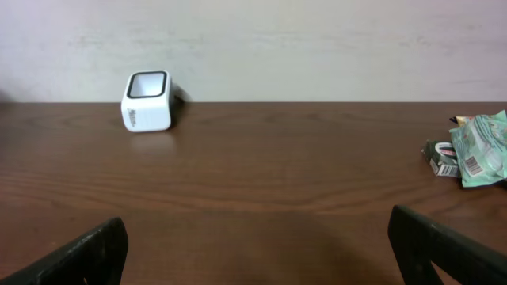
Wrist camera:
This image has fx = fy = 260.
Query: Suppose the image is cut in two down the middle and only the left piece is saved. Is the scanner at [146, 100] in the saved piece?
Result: yes
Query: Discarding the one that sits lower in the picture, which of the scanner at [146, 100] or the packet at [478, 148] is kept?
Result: the scanner
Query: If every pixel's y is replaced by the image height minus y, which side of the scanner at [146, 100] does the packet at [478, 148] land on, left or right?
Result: right
